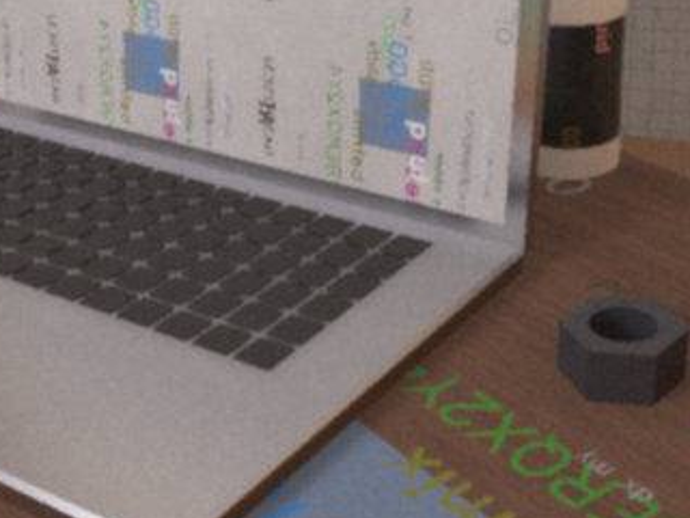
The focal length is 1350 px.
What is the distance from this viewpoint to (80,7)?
645mm

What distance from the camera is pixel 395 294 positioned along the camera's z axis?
516mm

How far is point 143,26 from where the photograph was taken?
2.052 feet

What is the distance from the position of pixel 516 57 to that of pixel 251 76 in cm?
13.3

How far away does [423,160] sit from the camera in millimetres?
558

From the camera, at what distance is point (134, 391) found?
1.521ft

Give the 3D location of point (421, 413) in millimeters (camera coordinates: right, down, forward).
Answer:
(26, 53, 467)

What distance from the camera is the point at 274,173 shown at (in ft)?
1.992

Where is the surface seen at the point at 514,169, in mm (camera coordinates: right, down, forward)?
(67, -36, 536)

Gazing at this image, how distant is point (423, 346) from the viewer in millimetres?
492

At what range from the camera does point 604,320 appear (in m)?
0.487

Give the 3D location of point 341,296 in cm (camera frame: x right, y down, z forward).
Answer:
(-0.1, 1.4, 51.6)

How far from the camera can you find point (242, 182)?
0.613 meters
